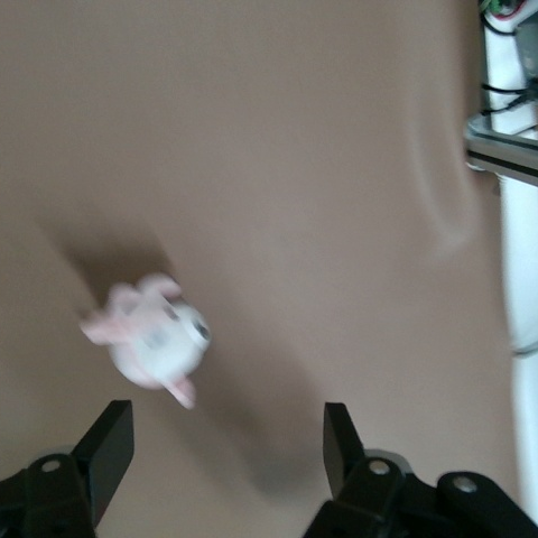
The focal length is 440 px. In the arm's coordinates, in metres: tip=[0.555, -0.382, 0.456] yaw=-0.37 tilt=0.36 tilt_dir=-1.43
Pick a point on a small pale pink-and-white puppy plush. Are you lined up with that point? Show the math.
Small pale pink-and-white puppy plush: at (156, 335)
Spot straight below the gripper: (185, 192)
Error right in the picture: about -0.050 m
Error up in the picture: about -0.147 m
Picture right, in the arm's axes = (cos(yaw), sin(yaw)) = (cos(-0.37), sin(-0.37)) = (0.932, -0.362)
Picture up, in the arm's axes = (-sin(yaw), cos(yaw)) = (0.362, 0.932)
Move = error right * picture right + error up * picture up = -0.050 * (0.932, -0.362) + (-0.147) * (0.362, 0.932) = (-0.100, -0.119) m
New position = tip + move = (0.555, -0.382) + (-0.100, -0.119) = (0.455, -0.501) m
Distance to move = sqrt((-0.100)^2 + (-0.119)^2) = 0.155 m
Lined up (within 0.02 m)? 0.155 >= 0.02, so no
